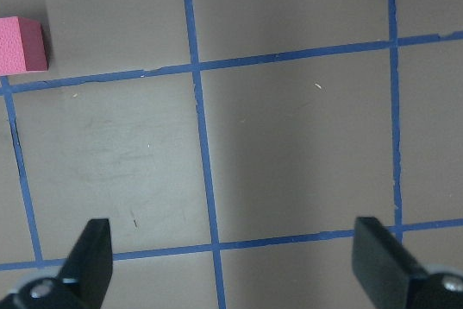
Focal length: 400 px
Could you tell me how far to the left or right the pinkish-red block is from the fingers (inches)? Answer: left: 9.2
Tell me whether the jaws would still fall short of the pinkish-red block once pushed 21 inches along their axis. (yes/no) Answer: no
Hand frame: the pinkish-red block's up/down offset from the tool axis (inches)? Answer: up: 2.6
